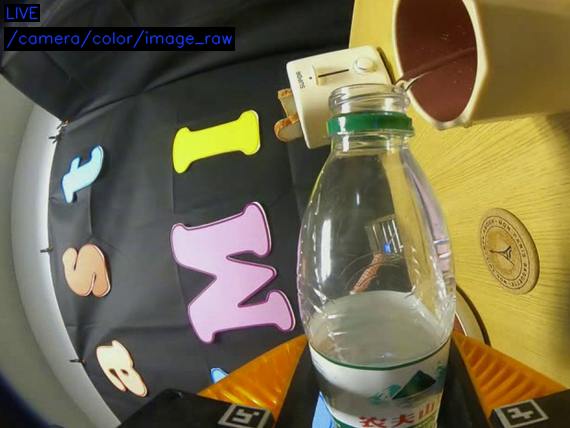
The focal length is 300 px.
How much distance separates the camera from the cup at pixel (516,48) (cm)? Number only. 5.9
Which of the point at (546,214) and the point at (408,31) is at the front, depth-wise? point at (408,31)
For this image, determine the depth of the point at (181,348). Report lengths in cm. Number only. 73.3
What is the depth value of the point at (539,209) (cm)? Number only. 17.6
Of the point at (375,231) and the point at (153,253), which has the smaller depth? point at (375,231)
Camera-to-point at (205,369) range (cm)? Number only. 70.1
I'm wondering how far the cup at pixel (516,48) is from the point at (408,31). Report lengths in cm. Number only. 7.5
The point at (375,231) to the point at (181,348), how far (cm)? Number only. 83.0
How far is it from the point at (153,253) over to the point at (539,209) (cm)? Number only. 87.9
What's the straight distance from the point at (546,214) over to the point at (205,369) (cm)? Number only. 83.7
